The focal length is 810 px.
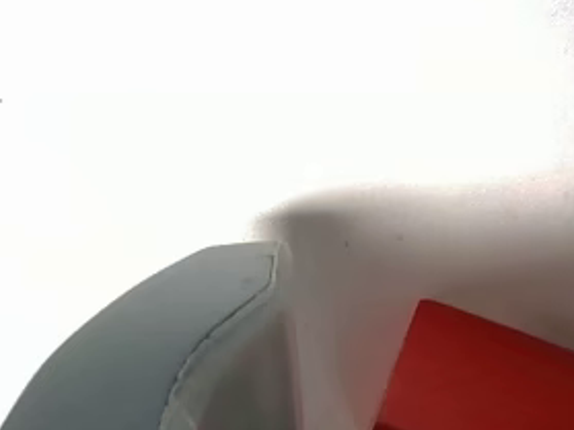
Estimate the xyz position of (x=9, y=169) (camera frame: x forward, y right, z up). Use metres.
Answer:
(0.167, -0.057, 0.009)

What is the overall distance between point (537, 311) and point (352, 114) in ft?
0.16

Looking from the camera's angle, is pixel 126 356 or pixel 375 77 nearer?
pixel 126 356

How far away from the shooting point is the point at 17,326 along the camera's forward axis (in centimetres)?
18.5

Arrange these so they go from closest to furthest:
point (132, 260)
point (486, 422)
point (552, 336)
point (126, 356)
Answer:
point (126, 356), point (486, 422), point (552, 336), point (132, 260)

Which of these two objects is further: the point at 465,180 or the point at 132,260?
the point at 132,260

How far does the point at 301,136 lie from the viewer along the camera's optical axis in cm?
14.4

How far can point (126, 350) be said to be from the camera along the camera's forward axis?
0.09 m

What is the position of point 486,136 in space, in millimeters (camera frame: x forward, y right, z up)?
(134, 33, 12)

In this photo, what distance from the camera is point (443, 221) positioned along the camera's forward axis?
0.467 ft

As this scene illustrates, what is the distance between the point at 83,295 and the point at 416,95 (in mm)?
85

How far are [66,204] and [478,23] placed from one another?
88 millimetres

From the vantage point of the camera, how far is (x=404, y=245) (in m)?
0.15

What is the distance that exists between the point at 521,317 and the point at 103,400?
0.09 meters

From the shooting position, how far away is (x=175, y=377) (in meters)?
0.09

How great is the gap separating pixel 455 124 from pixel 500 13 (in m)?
0.02

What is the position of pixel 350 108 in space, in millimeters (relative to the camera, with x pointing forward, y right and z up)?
(139, 11, 18)

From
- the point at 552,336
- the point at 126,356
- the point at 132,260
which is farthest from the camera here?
the point at 132,260

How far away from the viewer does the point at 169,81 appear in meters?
0.15

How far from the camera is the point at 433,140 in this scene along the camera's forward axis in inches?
5.40

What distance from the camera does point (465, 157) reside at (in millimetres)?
136

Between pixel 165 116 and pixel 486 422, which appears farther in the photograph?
pixel 165 116
